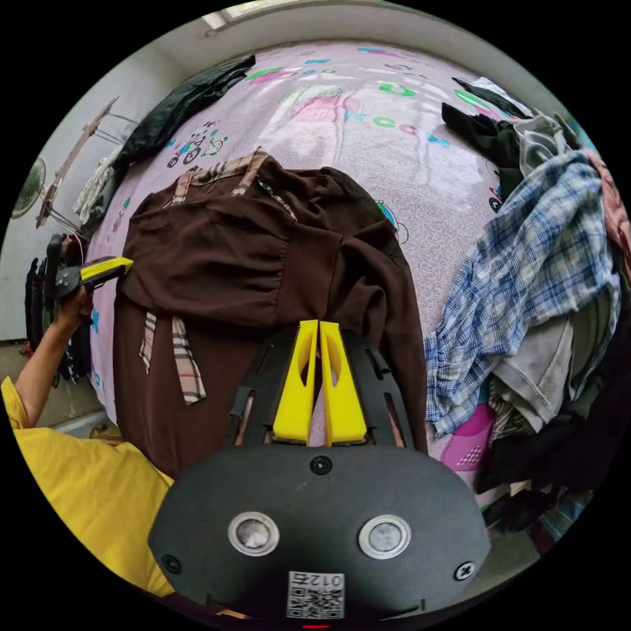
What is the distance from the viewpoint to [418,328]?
200 mm

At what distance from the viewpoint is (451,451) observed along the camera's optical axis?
0.205 metres

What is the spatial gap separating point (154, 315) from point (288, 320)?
286 millimetres

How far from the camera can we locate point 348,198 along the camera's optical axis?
211 mm

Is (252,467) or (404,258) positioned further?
(404,258)

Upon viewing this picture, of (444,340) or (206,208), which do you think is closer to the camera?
(444,340)

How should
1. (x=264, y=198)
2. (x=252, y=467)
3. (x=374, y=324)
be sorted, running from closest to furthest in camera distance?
1. (x=252, y=467)
2. (x=374, y=324)
3. (x=264, y=198)

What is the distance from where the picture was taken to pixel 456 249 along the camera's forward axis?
0.669 feet

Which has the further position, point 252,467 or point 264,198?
point 264,198

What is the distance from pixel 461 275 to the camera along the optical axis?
0.610 ft

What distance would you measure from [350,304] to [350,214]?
4.81 inches

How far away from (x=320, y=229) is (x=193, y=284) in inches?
8.06

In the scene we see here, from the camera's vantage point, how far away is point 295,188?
223 mm

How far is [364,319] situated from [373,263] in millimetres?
62

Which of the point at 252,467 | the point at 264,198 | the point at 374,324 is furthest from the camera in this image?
the point at 264,198

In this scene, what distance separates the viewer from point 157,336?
0.884ft

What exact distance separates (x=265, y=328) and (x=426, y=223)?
263 millimetres

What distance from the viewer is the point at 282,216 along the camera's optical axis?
0.218 metres

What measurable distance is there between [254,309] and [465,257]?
0.281 metres

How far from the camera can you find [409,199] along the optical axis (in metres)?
0.213

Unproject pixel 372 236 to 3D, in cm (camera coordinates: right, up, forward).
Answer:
(6.7, 10.2, 20.3)

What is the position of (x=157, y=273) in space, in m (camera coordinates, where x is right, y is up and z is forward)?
(-0.311, 0.093, 0.271)

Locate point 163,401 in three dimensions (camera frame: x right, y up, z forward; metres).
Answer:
(-0.305, -0.159, 0.267)
